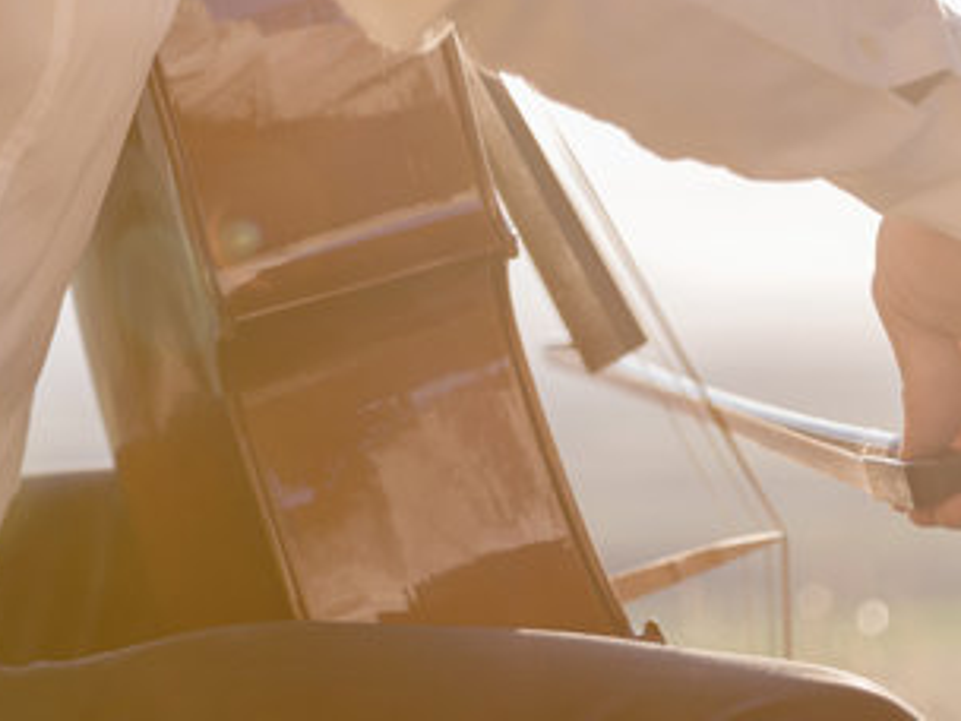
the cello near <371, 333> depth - 112.1 cm.
